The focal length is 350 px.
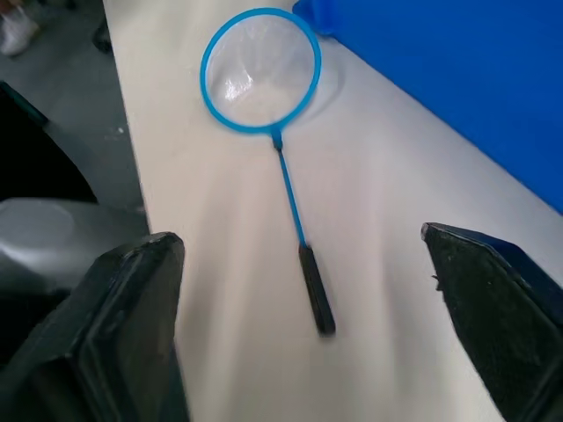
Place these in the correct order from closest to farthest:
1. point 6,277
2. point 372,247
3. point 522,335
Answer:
point 522,335, point 372,247, point 6,277

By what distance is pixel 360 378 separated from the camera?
14.2 centimetres

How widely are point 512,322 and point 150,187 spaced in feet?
0.664

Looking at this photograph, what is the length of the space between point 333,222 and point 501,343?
0.108 meters

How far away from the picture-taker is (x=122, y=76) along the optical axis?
0.282 meters

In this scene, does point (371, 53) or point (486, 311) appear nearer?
point (486, 311)

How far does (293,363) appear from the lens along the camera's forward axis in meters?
0.153

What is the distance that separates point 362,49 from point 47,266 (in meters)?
0.320

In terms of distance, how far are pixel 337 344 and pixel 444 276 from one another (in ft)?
0.248

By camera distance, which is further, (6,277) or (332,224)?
(6,277)

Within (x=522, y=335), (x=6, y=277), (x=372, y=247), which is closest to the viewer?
(x=522, y=335)

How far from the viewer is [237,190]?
20.0 centimetres

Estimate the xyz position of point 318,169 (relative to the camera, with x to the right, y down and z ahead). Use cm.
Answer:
(1.9, -2.3, 19.0)

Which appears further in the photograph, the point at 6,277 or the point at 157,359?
the point at 6,277

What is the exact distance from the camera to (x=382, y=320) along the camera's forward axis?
148 mm

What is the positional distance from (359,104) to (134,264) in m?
0.168

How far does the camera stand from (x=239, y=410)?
0.495 ft

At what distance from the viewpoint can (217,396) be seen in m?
0.155

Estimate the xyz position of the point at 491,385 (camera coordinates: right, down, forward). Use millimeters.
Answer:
(44, 38, 73)

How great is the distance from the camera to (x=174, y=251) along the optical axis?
0.291 ft

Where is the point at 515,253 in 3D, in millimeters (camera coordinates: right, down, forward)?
(48, 9, 70)

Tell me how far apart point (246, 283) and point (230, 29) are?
0.158 metres

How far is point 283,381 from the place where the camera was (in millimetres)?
151
